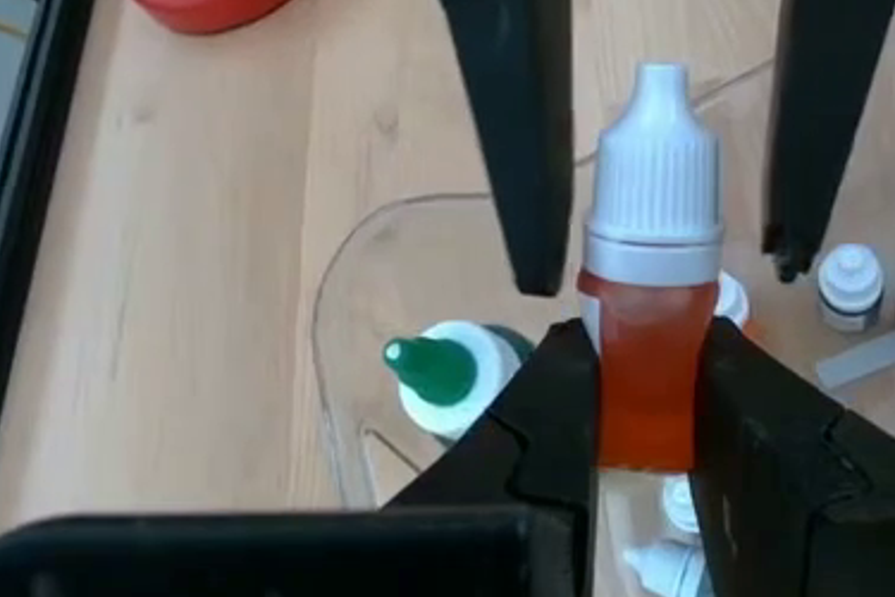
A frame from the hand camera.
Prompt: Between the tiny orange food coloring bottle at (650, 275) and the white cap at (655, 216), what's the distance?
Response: 0.7 cm

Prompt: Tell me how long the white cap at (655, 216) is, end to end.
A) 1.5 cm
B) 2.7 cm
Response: B) 2.7 cm

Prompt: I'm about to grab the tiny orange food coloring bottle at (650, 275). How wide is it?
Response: 1.7 cm

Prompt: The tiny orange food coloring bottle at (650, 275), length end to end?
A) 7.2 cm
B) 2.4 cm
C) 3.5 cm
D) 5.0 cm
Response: D) 5.0 cm

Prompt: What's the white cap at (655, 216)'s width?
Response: 1.5 cm

